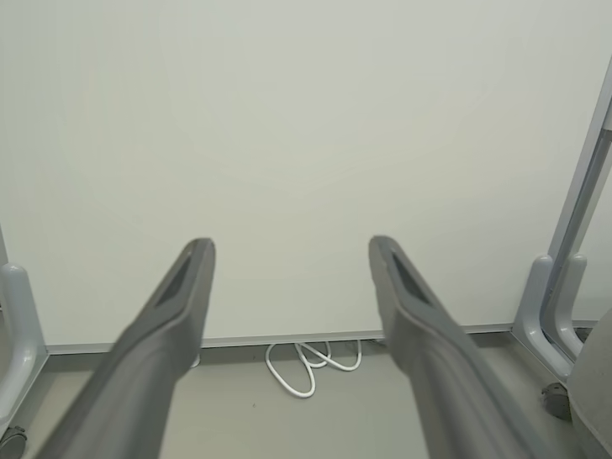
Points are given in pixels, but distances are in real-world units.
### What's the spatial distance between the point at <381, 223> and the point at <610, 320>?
Roughly 368mm in a straight line.

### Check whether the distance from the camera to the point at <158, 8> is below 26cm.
No.

